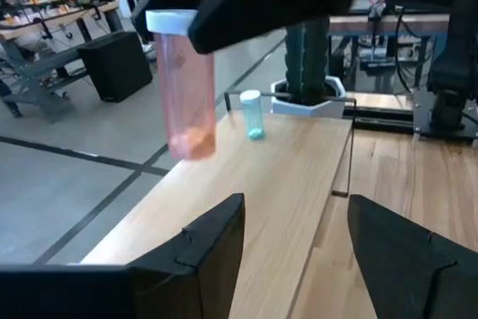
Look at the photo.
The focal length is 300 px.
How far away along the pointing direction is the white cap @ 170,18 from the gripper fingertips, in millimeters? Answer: 11 mm more.
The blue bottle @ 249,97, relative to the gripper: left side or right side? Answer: Left, that's it.
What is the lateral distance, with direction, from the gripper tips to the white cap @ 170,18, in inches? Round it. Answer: Just about 2 in left.
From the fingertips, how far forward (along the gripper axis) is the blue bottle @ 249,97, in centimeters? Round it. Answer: Around 28 cm to go.
